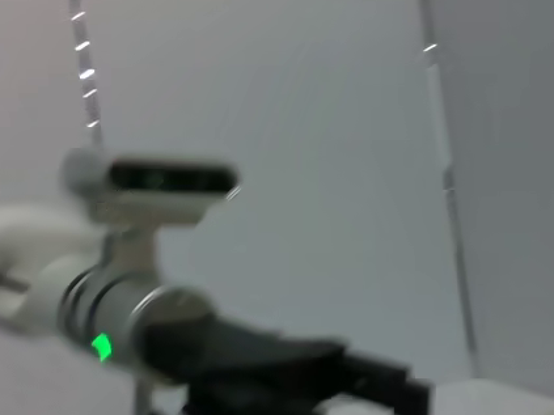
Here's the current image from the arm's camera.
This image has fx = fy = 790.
the point at (413, 261) camera range - 0.945 m
measured depth of the point at (189, 87) - 0.879 m
distance from camera to the point at (109, 123) - 0.857 m
